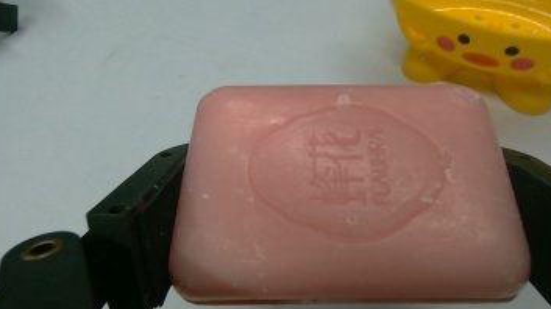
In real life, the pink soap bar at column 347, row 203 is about 0.071 m long.
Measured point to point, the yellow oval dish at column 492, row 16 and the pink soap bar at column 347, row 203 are 0.189 m apart.
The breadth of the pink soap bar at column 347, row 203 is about 0.048 m.
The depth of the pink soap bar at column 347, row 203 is 0.069 m.
